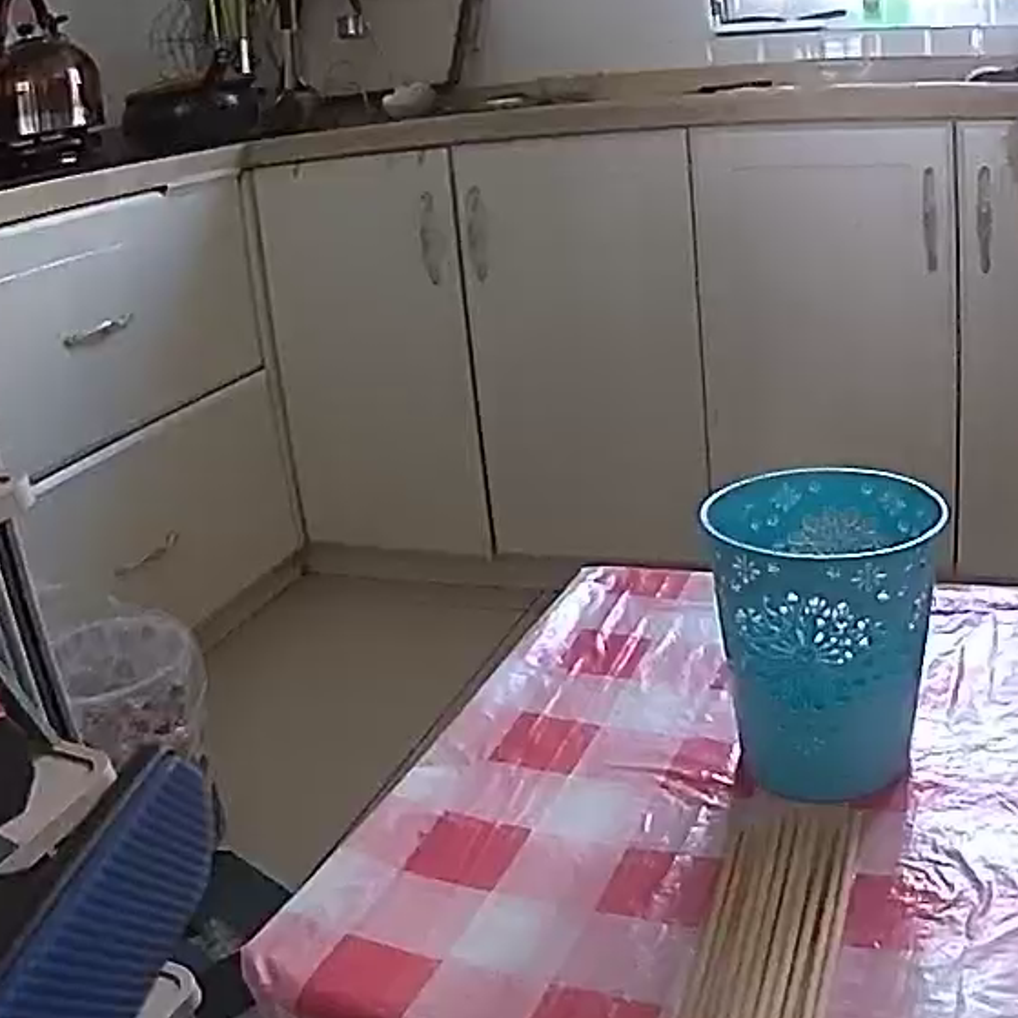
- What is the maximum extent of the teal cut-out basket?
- about 0.192 m
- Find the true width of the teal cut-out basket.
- about 0.105 m
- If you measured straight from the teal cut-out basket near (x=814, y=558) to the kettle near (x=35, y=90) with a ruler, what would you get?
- about 1.528 m
